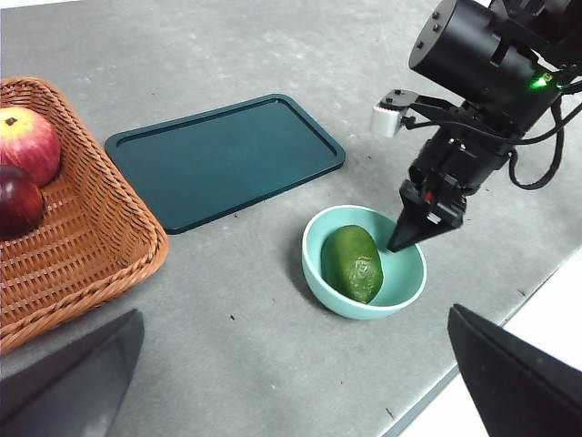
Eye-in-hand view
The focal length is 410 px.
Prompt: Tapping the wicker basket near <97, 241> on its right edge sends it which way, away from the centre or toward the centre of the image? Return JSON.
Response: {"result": "away from the centre"}

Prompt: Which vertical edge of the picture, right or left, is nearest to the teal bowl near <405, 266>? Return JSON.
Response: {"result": "right"}

